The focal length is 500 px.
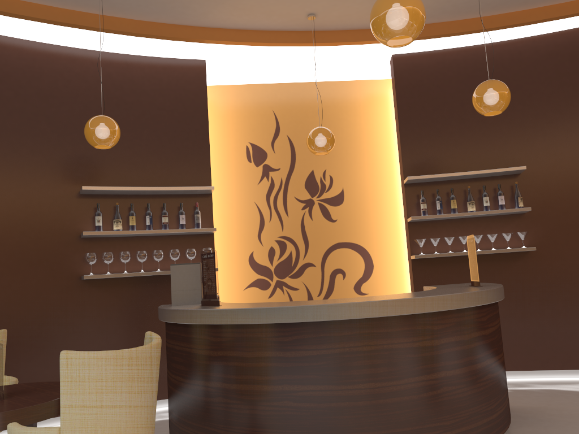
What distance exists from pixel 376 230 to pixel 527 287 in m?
1.87

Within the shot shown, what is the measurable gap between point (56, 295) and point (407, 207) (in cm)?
381

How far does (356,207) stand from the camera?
6472 millimetres

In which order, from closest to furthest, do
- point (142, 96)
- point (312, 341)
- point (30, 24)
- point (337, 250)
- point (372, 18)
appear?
point (372, 18) → point (312, 341) → point (30, 24) → point (142, 96) → point (337, 250)

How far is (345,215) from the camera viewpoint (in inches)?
254

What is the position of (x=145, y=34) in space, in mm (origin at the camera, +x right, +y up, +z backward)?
(-1494, 1892, -5186)

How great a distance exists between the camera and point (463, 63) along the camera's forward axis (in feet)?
19.2

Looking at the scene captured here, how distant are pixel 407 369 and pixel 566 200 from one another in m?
3.47

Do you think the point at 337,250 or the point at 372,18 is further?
the point at 337,250

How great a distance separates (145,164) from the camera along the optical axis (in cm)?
540

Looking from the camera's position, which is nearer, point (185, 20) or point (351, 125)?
point (185, 20)

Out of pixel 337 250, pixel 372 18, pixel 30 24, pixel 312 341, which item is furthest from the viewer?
pixel 337 250

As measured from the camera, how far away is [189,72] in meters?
5.69

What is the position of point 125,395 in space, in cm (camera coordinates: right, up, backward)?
(-78, -85, -239)

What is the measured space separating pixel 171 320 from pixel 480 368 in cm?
218

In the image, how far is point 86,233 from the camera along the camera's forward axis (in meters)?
4.84

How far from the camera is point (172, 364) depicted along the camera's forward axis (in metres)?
3.77

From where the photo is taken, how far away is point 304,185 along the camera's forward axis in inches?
254

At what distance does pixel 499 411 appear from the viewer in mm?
3494

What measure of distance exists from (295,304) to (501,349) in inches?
67.1

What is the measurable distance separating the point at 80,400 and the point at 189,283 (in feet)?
6.20

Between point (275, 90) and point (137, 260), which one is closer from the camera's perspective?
point (137, 260)

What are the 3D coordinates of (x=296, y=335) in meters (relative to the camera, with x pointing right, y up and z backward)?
(0.04, -0.73, -3.09)
